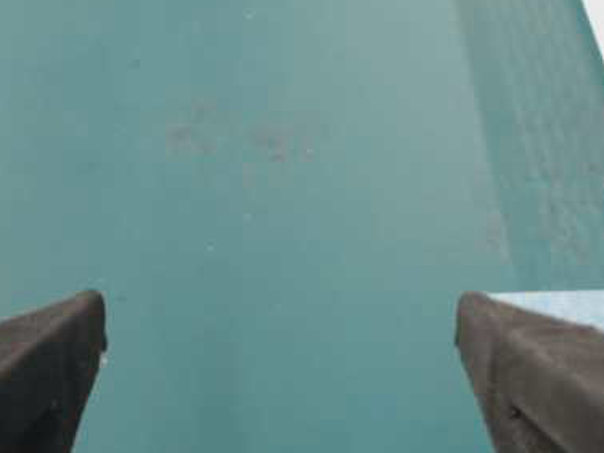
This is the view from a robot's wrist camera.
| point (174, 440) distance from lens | 28.5 cm |
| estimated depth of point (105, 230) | 33.3 cm |
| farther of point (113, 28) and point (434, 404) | point (113, 28) |
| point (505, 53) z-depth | 40.9 cm |
